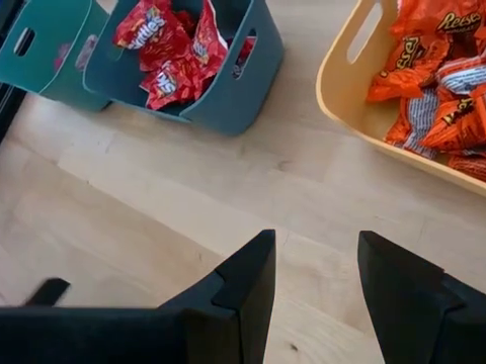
Along the direction of approach, how far does the yellow bin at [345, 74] lie ahead of the tips? No need to be exact. Spell it out.
Answer:
Fifteen centimetres.
Please say whether the yellow bin lies to the right of the robot's hand.
Answer:
Yep.
